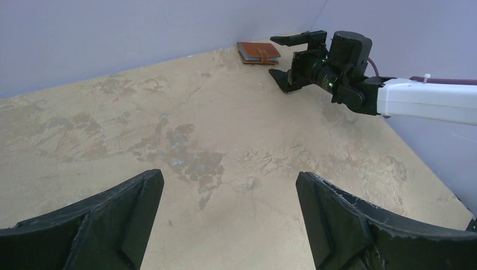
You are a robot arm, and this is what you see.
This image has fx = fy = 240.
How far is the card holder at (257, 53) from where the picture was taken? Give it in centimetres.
63.9 cm

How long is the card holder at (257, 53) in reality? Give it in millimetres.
116 mm

